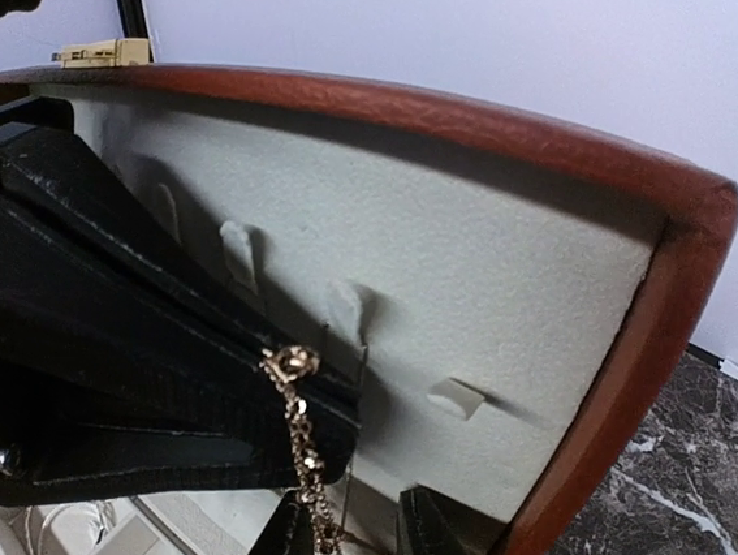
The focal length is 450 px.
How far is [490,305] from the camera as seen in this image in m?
0.066

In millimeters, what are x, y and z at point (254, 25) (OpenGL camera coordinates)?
(-126, 283, -435)

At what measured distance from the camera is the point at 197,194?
9.0cm

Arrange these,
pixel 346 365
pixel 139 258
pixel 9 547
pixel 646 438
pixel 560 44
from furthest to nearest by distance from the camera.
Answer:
1. pixel 560 44
2. pixel 646 438
3. pixel 9 547
4. pixel 346 365
5. pixel 139 258

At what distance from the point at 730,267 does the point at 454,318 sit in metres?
0.330

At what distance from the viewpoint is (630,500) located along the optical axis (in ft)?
0.684

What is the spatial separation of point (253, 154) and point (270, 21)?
43.5 centimetres

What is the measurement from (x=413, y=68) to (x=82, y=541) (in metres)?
0.424

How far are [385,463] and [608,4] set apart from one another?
1.003ft

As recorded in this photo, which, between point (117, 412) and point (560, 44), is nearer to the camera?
point (117, 412)

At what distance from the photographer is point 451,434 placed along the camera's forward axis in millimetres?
80

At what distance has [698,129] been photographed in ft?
0.779

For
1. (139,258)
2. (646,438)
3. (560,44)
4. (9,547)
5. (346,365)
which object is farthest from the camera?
(560,44)

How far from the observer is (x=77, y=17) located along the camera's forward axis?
48.6cm

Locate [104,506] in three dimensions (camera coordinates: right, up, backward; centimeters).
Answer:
(-15.3, -13.3, -20.4)

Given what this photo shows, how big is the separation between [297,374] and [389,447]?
0.121 ft

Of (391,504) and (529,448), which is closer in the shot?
(529,448)

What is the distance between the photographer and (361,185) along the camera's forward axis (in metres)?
0.068

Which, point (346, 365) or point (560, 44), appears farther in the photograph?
point (560, 44)

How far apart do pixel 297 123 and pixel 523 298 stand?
1.75 inches

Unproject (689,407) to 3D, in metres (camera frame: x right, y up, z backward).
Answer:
(0.227, -0.090, -0.251)

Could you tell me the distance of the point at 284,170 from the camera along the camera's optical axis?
74 millimetres

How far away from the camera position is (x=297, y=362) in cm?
6.5
